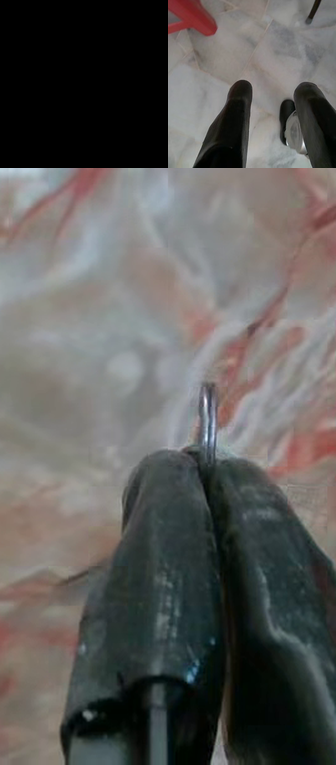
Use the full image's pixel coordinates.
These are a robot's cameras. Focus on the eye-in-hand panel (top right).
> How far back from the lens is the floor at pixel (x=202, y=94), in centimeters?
64.1 cm
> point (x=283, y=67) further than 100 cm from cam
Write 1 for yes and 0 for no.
0
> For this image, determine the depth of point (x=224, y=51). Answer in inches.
24.8 in
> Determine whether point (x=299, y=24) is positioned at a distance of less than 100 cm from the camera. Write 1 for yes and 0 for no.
1
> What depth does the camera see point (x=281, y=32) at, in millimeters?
611 mm
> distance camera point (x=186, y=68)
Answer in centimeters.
64.3 cm
